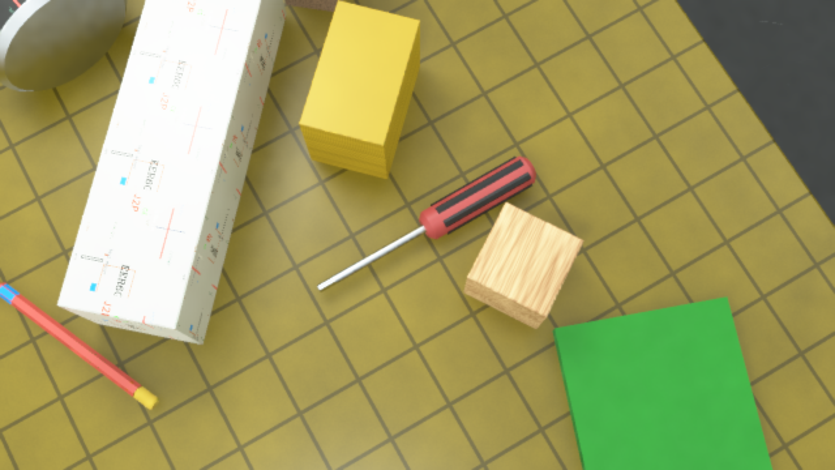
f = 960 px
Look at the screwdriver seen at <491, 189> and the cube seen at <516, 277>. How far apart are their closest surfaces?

0.7 cm.

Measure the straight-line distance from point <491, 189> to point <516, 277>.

6.2 cm.

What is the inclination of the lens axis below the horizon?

76°.

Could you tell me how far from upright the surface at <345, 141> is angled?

1°.

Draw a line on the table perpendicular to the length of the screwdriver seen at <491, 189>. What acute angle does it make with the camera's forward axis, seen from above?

31°.

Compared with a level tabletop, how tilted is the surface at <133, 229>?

0°.

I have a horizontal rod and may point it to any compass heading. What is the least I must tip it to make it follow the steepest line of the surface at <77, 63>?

90°.

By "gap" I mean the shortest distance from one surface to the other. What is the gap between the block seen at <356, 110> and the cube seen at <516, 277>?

6.9 cm.

